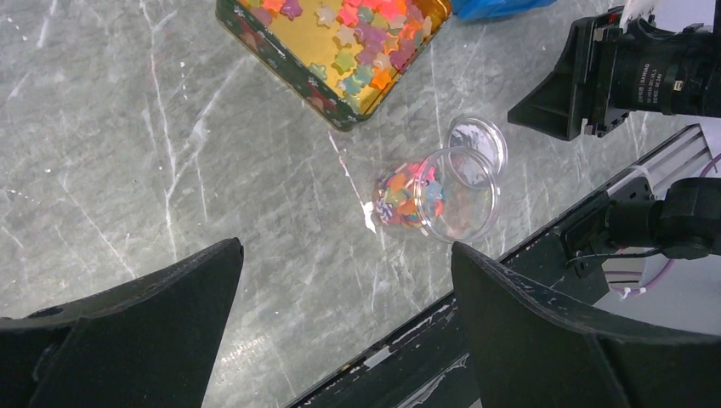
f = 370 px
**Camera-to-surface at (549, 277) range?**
18.6 inches

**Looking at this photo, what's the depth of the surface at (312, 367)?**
13.9 inches

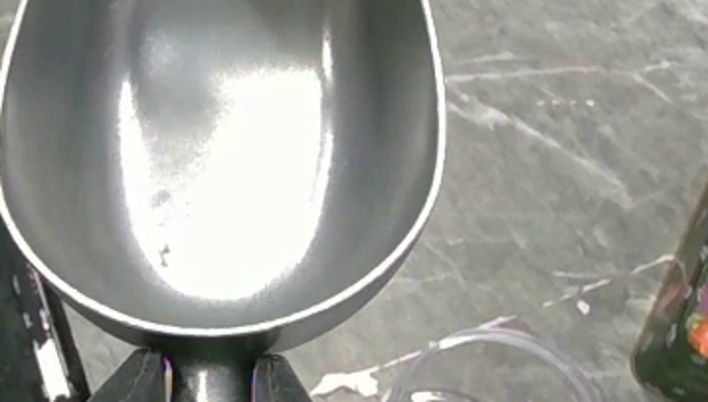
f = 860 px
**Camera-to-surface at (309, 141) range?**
6.6 inches

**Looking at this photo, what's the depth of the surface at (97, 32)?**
6.6 inches

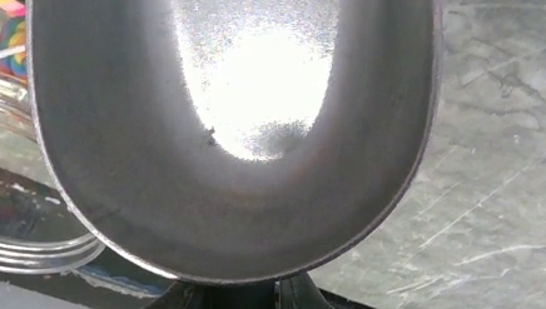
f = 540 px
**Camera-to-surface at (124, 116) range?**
4.8 inches

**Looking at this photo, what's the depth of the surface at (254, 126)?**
5.2 inches

